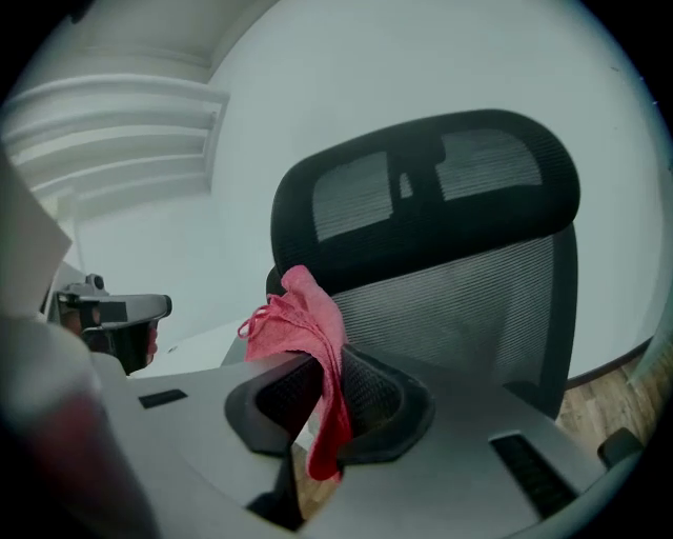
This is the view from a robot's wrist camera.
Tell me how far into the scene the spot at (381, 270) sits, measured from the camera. around 7.1 in
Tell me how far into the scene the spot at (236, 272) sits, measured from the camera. around 38.1 in
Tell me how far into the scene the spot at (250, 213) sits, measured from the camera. around 28.8 in
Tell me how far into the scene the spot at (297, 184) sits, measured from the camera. around 5.6 in
